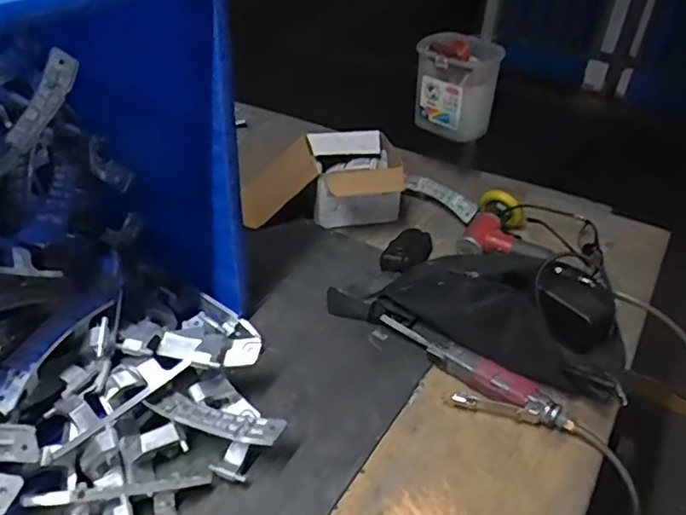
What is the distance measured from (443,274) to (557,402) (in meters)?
0.209

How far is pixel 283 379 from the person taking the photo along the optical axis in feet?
2.210

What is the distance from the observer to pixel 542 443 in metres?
0.608

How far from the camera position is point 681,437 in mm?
1215

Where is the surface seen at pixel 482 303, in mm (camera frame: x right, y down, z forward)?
(157, 52, 669)

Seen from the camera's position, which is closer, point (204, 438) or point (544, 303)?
point (204, 438)

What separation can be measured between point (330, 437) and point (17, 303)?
12.85 inches

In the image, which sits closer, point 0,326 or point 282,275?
point 0,326

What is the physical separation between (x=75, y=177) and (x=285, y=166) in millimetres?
339

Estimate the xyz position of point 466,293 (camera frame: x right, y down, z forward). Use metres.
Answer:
(0.142, 0.042, 0.685)

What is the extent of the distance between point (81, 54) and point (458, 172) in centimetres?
69.9

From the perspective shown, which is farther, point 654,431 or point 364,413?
point 654,431

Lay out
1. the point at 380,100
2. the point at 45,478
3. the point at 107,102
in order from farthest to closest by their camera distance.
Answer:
the point at 380,100, the point at 107,102, the point at 45,478

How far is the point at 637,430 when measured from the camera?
3.982 ft

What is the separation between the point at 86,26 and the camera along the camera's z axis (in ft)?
2.062

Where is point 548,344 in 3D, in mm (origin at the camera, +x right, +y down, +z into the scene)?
(233, 98, 674)

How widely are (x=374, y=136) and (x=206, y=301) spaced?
1.404 feet

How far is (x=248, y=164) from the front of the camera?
1.157 meters

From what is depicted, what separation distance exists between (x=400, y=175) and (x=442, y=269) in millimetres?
196

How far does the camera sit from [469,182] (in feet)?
3.715

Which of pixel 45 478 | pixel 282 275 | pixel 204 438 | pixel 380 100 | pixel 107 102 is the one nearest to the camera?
pixel 45 478

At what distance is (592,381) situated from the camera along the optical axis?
24.83 inches

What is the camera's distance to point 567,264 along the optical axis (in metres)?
0.734
